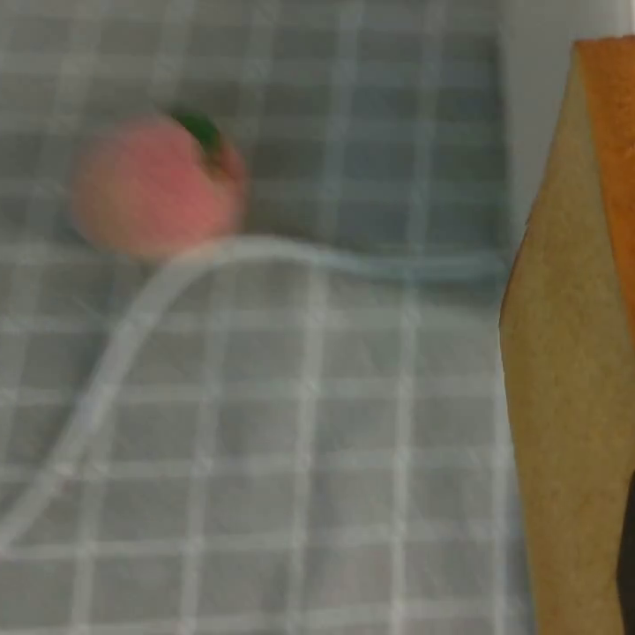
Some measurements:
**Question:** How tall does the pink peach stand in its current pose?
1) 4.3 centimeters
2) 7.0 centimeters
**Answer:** 2

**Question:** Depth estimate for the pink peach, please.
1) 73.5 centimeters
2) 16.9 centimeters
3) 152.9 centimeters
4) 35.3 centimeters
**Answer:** 4

